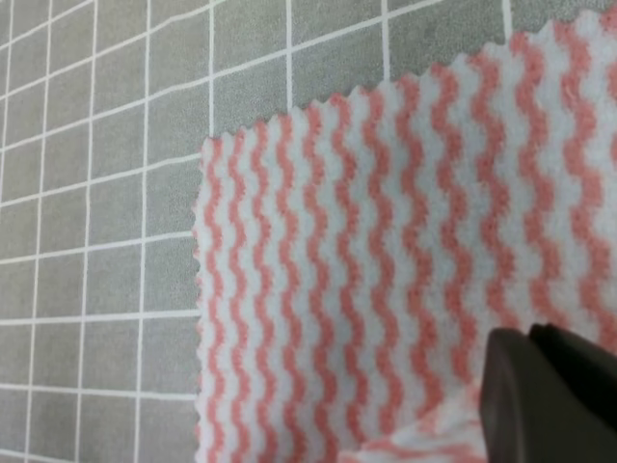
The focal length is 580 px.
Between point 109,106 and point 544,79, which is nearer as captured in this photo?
point 544,79

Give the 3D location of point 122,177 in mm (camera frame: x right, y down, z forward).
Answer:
(-97, -39, 327)

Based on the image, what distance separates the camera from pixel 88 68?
0.359 metres

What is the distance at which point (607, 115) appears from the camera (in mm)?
189

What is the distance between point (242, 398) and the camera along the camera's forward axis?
0.851ft

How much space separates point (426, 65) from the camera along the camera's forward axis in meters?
0.229

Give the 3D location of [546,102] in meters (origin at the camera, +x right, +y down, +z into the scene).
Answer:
(0.084, -0.049, 0.200)

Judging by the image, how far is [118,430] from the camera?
0.304 meters

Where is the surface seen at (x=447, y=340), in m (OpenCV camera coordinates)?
(0.053, 0.033, 0.210)

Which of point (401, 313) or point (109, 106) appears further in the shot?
point (109, 106)

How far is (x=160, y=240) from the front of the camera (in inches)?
11.94

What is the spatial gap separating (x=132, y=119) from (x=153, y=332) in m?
0.120

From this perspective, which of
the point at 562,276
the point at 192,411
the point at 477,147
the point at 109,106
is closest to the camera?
the point at 562,276

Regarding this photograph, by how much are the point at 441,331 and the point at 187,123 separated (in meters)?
0.169

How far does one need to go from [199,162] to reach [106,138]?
3.10 inches

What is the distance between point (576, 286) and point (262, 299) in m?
0.127

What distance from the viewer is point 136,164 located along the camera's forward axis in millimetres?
322

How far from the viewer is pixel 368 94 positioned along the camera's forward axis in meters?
0.240

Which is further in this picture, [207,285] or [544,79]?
[207,285]

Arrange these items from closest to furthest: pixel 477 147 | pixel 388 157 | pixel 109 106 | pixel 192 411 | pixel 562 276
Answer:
pixel 562 276 < pixel 477 147 < pixel 388 157 < pixel 192 411 < pixel 109 106

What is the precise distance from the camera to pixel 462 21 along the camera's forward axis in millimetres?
222

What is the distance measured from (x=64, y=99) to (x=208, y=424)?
0.744 feet
